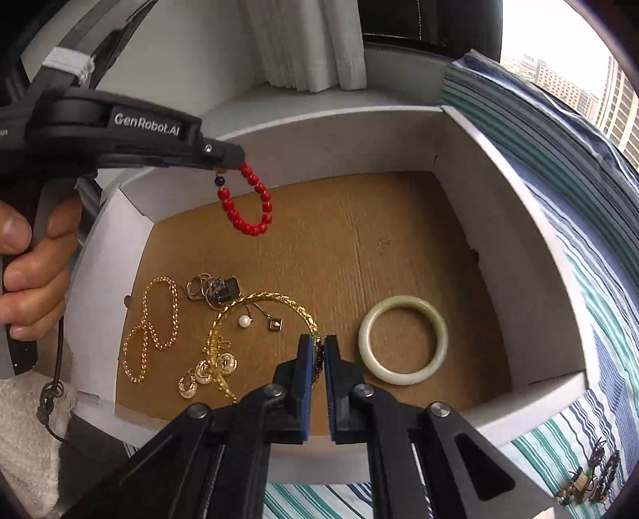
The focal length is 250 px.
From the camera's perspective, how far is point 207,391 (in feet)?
0.65

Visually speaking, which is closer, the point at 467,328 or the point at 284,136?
the point at 467,328

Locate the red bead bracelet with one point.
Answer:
(250, 204)

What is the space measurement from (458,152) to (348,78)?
1.392 feet

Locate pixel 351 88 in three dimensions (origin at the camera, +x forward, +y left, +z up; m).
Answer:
(0.471, -0.086, 0.462)

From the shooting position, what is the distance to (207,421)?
0.06 meters

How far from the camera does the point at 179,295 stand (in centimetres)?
25.6

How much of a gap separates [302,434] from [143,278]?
0.33 meters

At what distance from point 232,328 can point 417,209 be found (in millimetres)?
240

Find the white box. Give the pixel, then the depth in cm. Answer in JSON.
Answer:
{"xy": [514, 224], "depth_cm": 15.1}

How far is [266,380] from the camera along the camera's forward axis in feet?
0.65

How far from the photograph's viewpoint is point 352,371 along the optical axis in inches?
3.68

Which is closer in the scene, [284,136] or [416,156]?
[284,136]

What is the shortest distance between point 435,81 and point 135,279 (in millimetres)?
658

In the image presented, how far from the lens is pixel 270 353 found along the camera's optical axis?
0.687 ft

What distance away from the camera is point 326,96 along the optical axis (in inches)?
18.55

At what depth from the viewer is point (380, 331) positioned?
0.20 m

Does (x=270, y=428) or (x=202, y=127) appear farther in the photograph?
(x=202, y=127)

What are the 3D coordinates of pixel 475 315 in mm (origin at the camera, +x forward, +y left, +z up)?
(193, -149, -38)

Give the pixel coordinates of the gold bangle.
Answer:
(256,304)
